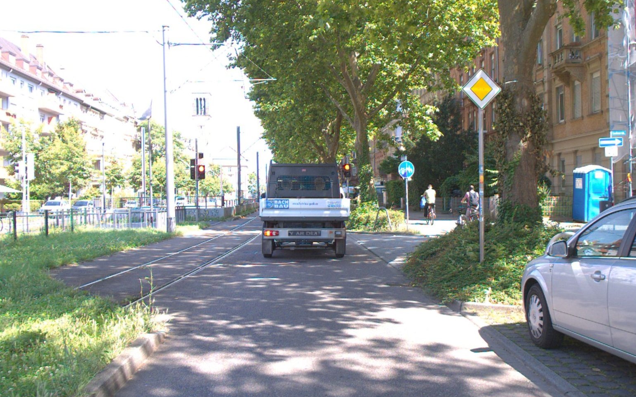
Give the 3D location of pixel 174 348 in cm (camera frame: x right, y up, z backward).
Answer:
(-142, -141, -660)

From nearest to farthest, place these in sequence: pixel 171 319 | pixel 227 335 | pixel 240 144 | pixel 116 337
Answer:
pixel 116 337
pixel 227 335
pixel 171 319
pixel 240 144

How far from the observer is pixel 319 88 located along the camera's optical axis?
40.5m

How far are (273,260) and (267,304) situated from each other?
6.40 m

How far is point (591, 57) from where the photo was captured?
33923mm

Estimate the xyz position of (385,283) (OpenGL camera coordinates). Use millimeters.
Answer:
(1162, -1408, -11479)

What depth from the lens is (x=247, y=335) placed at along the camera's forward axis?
721 cm

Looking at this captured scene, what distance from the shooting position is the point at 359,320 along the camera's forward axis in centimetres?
812

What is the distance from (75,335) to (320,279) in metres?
5.80

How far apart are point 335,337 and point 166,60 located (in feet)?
66.6

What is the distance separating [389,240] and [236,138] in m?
36.8

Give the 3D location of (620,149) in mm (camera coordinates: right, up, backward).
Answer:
(12560, 1924, -27470)

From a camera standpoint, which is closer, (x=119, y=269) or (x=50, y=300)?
(x=50, y=300)

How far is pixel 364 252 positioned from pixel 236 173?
128ft

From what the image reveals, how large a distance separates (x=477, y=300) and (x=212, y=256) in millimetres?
9285

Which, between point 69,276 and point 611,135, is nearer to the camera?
point 69,276

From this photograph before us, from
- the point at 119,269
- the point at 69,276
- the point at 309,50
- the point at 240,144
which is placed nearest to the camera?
the point at 69,276

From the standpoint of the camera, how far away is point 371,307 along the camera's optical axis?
8.95 metres

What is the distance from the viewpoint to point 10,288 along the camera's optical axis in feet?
33.0

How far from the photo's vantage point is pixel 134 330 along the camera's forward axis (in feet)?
21.7

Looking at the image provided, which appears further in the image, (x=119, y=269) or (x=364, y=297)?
(x=119, y=269)

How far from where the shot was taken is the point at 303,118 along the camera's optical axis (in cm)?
3916

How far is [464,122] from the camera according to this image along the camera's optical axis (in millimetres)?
59283
